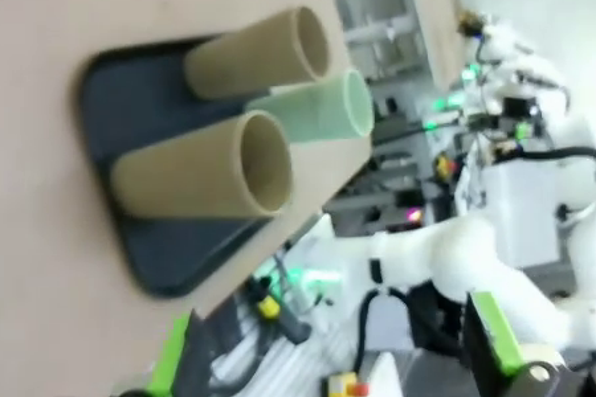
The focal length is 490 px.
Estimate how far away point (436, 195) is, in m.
2.42
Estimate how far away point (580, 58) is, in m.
4.35
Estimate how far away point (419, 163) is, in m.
2.31
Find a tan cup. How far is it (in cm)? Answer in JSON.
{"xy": [228, 168], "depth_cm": 36.2}
